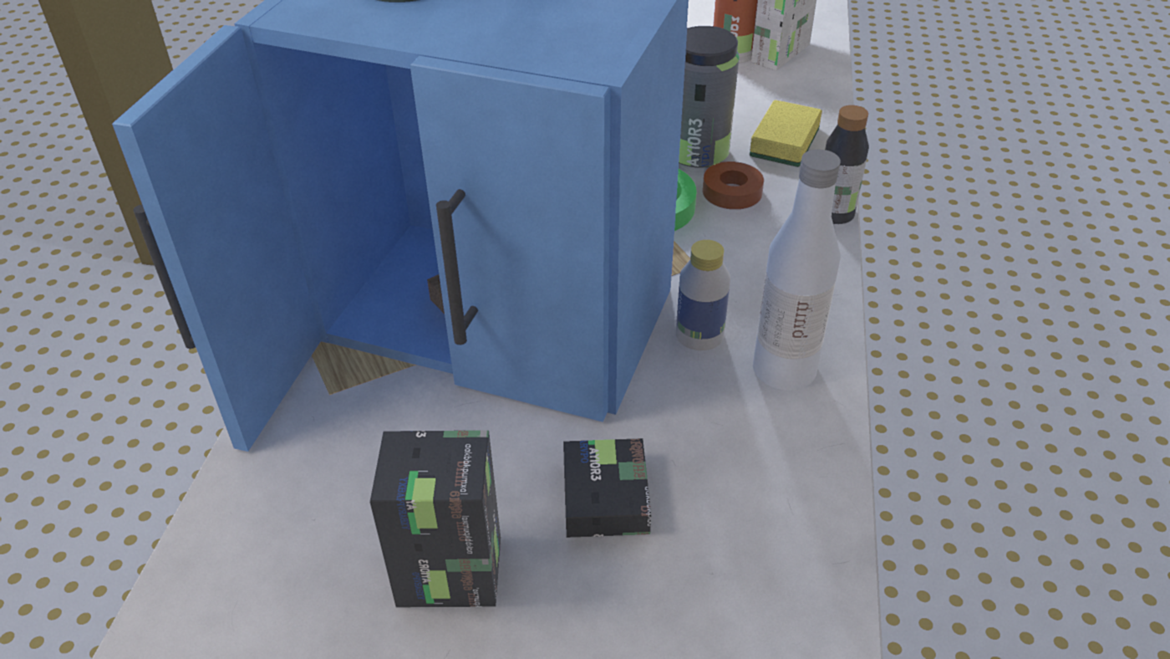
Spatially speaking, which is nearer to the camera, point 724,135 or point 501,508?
point 501,508

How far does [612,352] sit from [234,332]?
312mm

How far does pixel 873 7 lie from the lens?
334.1 cm

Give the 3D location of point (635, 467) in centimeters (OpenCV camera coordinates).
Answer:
(4.2, 11.4, 83.4)

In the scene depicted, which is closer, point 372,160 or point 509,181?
point 509,181

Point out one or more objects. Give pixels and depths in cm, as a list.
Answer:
- box (438, 518): 69.4 cm

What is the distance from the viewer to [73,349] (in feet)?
7.131

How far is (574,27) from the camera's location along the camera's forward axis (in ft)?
2.482

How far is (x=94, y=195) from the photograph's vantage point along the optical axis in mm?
2593

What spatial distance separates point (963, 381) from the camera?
207.7 cm

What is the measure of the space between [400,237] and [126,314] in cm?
143.2

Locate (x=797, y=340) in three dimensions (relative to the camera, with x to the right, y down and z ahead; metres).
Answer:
(0.187, 0.010, 0.892)

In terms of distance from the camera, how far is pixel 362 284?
1026 millimetres

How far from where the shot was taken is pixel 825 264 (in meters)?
0.840

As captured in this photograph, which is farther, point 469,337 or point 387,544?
point 469,337

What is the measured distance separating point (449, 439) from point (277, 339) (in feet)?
0.851

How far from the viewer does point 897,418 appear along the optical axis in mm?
2004

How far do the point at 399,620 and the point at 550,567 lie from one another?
121mm
